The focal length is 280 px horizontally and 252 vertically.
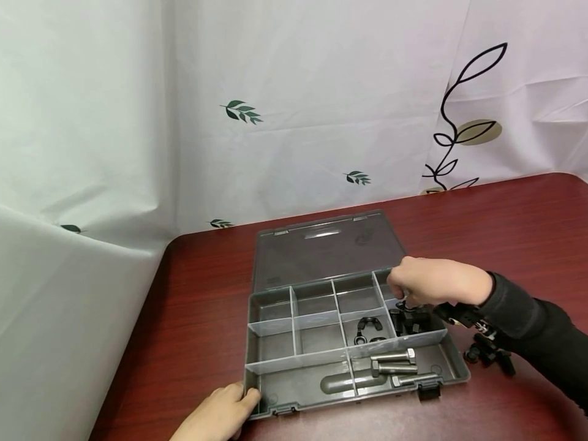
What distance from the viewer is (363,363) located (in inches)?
16.47

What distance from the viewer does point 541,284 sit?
0.411m

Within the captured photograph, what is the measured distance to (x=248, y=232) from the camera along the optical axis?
705 millimetres

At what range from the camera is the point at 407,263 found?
343mm

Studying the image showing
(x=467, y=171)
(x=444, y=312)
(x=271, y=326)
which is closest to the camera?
(x=444, y=312)

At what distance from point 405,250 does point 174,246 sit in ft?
1.760

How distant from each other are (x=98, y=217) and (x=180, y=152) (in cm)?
18.1

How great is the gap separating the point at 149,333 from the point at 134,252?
0.181 m

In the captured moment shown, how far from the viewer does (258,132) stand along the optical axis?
20.45 inches

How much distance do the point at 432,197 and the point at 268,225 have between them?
0.413m

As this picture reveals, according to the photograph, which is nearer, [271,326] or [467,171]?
[271,326]

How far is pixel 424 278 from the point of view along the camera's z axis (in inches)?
11.98

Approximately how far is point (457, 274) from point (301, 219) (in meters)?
0.449

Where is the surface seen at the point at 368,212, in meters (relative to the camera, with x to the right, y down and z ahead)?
(0.175, -0.020, 0.651)

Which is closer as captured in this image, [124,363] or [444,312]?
[444,312]

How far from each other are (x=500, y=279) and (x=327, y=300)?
0.310 meters

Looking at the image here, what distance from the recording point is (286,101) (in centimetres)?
47.6

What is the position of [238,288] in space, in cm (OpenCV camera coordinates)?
(-11.2, 15.4, 58.4)

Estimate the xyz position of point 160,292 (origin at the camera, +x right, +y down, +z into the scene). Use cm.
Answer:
(-27.7, 16.7, 61.9)

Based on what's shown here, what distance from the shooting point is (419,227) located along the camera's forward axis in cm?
60.4

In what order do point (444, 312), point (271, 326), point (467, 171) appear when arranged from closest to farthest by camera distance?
1. point (444, 312)
2. point (271, 326)
3. point (467, 171)

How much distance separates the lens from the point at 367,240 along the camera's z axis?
0.758 m
